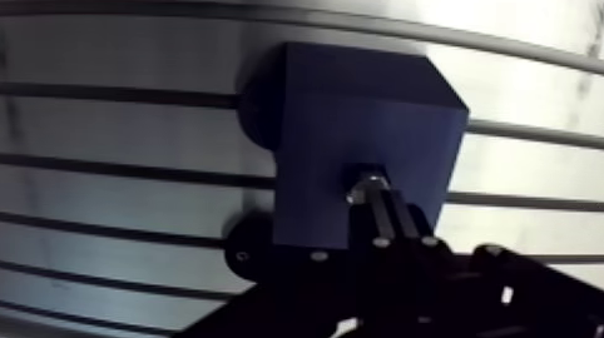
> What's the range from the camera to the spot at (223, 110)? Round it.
approx. 26cm
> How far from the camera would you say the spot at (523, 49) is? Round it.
approx. 25cm
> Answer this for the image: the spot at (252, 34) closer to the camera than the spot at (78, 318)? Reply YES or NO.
YES
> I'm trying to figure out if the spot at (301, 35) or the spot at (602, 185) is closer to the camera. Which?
the spot at (301, 35)
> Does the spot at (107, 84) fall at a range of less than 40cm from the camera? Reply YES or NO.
YES
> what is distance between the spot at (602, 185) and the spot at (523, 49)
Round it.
approx. 12cm
